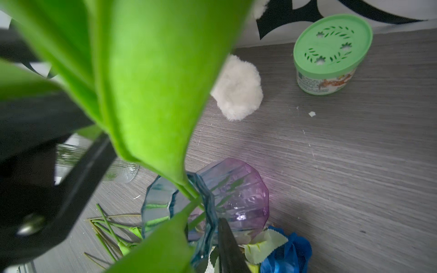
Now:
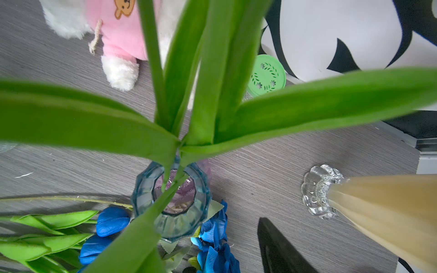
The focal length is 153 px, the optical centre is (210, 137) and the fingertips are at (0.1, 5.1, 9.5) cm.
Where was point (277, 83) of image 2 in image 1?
[354, 43]
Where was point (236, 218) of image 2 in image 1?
[332, 271]
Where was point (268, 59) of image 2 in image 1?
[328, 22]
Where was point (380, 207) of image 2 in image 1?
out of view
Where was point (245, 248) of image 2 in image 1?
out of view
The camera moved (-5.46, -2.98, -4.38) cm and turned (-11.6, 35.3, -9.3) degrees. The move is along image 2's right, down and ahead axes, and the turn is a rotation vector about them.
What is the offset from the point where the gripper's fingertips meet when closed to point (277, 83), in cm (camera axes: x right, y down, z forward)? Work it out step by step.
In image 1: (354, 43)
Lens distortion: small
Corrected for the turn = (354, 43) rotated by (11.6, -35.3, 9.3) degrees = (250, 47)
Disparity in y = 47 - 83 = -36 px
Pixels from centre = 47 - 137 = -90 px
Depth = (focal length * move down - pixels from centre * move ahead) / disparity = (153 * (-2.98) - (-90) * (-4.38)) / (-36) = (-455.94 - 394.2) / (-36) = -850.14 / (-36) = 23.6 cm
Right of the camera ≈ 10.3 cm
Down from the camera ≈ -7.9 cm
Offset = (right, down, depth) - fingertips = (10.3, -7.9, 23.6) - (0.1, 5.1, 9.5) = (10.2, -13.0, 14.1) cm
If I closed now, would that point be between the fingertips? no
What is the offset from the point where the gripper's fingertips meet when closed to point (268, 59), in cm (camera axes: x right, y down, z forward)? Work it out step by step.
In image 1: (328, 22)
Lens distortion: small
Corrected for the turn = (328, 22) rotated by (11.6, -35.3, 9.3) degrees = (240, 18)
Disparity in y = 18 - 59 = -41 px
Pixels from centre = 18 - 137 = -119 px
Depth = (focal length * move down - pixels from centre * move ahead) / disparity = (153 * (-2.98) - (-119) * (-4.38)) / (-41) = (-455.94 - 521.22) / (-41) = -977.16 / (-41) = 23.8 cm
Right of the camera ≈ 9.0 cm
Down from the camera ≈ -11.4 cm
Offset = (right, down, depth) - fingertips = (9.0, -11.4, 23.8) - (0.1, 5.1, 9.5) = (8.9, -16.5, 14.3) cm
If I closed now, would that point be between the fingertips? no
